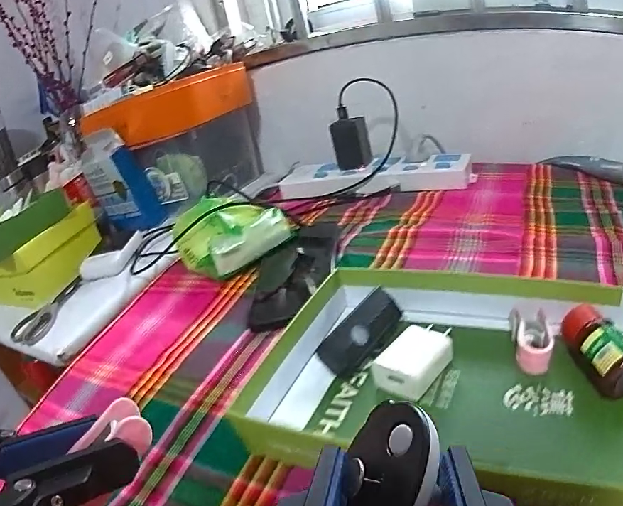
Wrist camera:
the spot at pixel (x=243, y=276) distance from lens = 42.5 centimetres
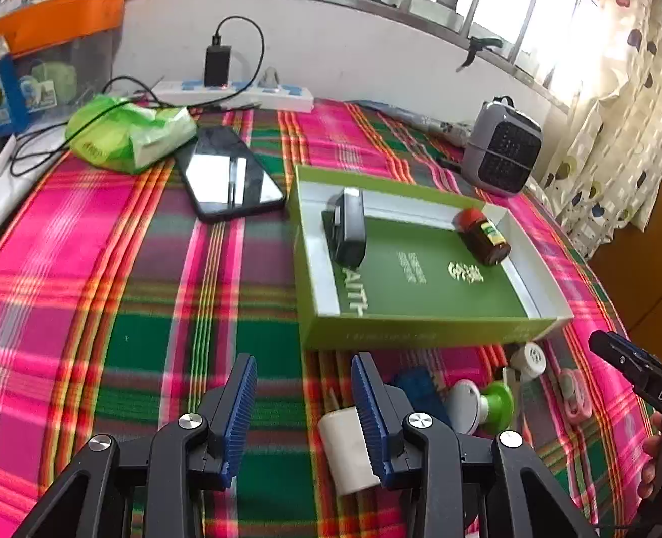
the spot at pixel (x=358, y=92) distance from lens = 53.0 centimetres
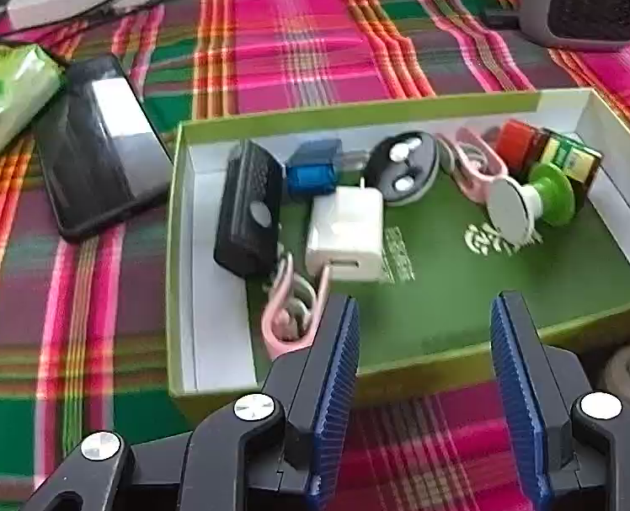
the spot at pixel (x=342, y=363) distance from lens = 10.1 centimetres
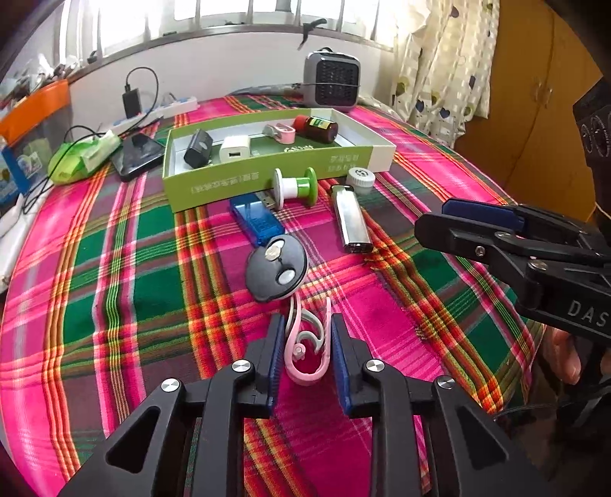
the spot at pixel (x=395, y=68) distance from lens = 50.7 centimetres
